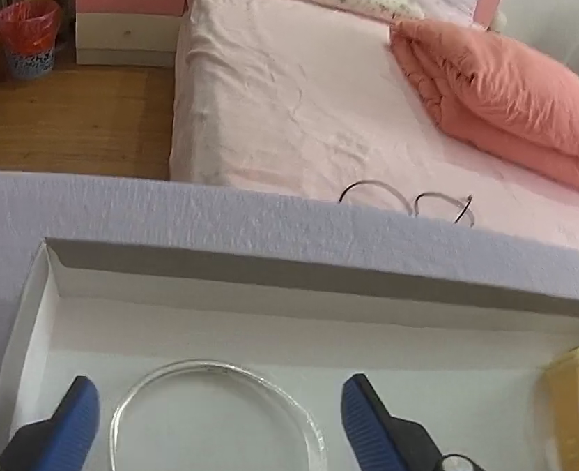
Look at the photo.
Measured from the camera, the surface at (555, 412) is 0.172m away.
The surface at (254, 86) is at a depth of 0.887m.
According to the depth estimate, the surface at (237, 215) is 0.208m from the camera.
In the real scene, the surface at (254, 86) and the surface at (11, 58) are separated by 1.118m, point to point.
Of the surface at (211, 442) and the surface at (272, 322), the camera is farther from the surface at (272, 322).
